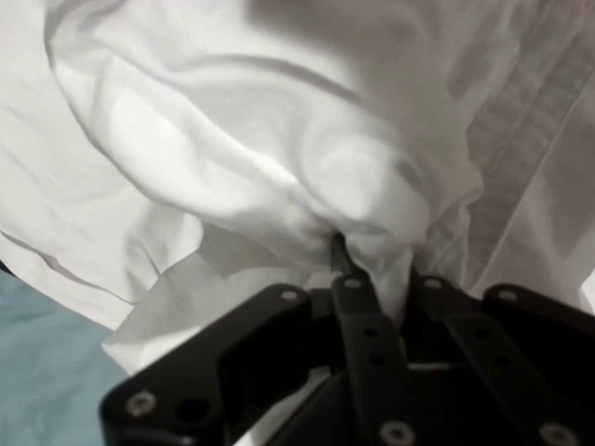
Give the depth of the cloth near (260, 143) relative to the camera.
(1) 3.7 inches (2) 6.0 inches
(2)
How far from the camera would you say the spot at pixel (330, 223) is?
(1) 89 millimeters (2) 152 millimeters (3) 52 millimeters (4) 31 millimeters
(2)
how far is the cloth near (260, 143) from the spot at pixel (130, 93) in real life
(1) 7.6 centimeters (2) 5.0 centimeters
(2)
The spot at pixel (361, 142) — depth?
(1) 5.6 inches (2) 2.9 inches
(1)
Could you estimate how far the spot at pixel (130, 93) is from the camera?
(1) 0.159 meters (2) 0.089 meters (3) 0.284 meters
(1)
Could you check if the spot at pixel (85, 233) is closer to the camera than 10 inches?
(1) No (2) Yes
(1)
